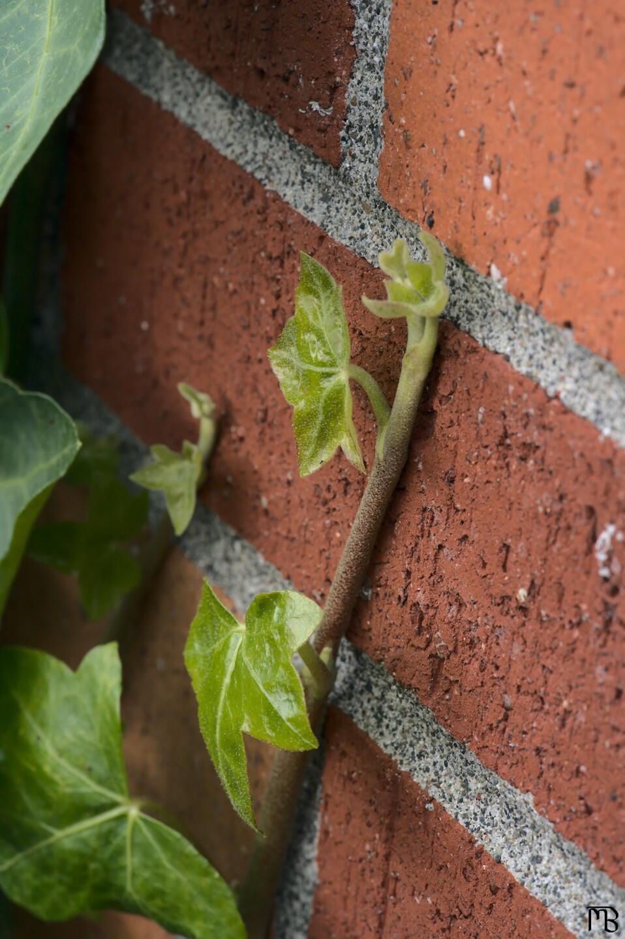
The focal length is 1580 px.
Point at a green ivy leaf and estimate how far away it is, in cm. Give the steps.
Pixel: (250, 682)
Edges: (241, 815), (256, 597)
Apparent size = √((256 − 241)² + (815 − 597)²) = 219 px
Actual size ≈ 4.1 cm
Distance from the camera = focal length × actual size / apparent size = 1580 × 4.1 / 219 = 29.6 cm
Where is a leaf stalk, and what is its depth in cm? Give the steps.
Pixel: (373, 399)
Edges: (351, 362), (381, 452)
Apparent size = √((381 − 351)² + (452 − 362)²) = 95 px
Actual size ≈ 1.8 cm
Distance from the camera = focal length × actual size / apparent size = 1580 × 1.8 / 95 = 29.9 cm
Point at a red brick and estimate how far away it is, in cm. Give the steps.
Pixel: (448, 496)
Edges: (76, 141), (623, 834)
Apparent size = √((623 − 76)² + (834 − 141)²) = 883 px
Actual size ≈ 17.3 cm
Distance from the camera = focal length × actual size / apparent size = 1580 × 17.3 / 883 = 31.0 cm
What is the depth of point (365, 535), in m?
0.308
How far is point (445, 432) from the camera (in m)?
0.293
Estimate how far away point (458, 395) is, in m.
0.289
